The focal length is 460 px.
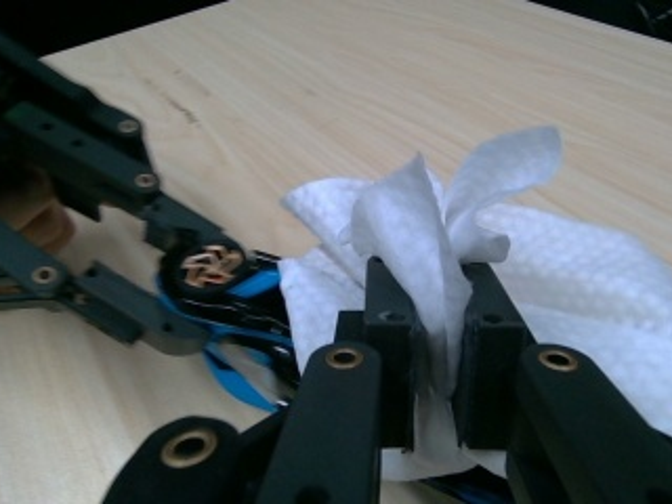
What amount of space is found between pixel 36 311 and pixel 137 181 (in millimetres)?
109

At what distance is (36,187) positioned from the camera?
0.184 m

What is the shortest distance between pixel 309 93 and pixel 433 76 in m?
0.095

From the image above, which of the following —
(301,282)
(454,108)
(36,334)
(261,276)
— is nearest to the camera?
(301,282)

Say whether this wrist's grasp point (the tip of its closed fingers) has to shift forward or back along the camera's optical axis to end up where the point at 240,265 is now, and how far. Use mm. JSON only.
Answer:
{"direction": "forward", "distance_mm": 47}

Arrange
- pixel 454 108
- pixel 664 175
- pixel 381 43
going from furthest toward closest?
pixel 381 43, pixel 454 108, pixel 664 175

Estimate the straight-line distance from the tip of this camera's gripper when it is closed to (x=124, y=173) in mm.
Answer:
105

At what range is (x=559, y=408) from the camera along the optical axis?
54mm

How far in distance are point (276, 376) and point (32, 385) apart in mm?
105

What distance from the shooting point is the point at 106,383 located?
19.2 centimetres

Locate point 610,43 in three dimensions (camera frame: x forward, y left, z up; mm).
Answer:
(357, -227, 173)

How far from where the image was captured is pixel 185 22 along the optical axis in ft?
1.517

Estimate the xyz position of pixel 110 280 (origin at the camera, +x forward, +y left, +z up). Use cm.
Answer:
(14.2, 6.7, -0.8)

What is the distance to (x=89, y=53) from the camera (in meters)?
0.429

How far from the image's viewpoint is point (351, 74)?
35.6cm

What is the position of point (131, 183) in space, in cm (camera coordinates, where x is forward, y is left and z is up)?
(15.6, 6.6, 2.2)

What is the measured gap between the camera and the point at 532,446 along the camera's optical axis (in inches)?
2.43

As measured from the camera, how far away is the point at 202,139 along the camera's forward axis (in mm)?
311

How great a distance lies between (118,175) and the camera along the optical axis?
156 millimetres

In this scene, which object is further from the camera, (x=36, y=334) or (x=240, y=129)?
(x=240, y=129)

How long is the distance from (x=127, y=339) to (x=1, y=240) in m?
0.044

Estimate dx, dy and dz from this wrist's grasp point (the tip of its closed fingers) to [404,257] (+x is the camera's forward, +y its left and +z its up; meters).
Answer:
(-0.026, 0.006, 0.005)

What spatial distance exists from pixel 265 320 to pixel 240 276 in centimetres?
1.7

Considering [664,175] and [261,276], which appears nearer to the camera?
[261,276]

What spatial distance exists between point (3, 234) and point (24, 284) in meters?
0.017

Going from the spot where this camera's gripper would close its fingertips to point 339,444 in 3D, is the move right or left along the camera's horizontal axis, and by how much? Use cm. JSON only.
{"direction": "left", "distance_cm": 1.9}

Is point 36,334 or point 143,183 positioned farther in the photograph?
point 36,334
